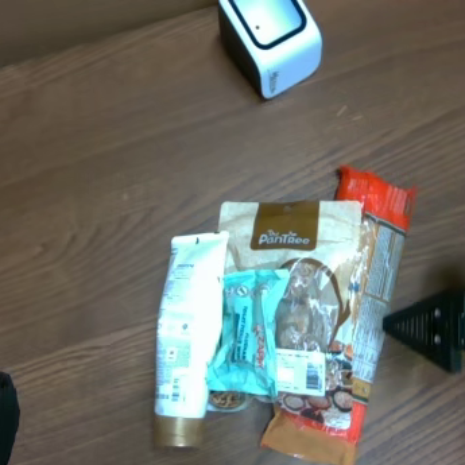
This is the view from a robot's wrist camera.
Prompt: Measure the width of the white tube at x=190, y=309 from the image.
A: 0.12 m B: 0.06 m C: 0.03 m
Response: B: 0.06 m

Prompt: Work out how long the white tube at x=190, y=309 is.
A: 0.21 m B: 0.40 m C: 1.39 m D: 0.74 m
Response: A: 0.21 m

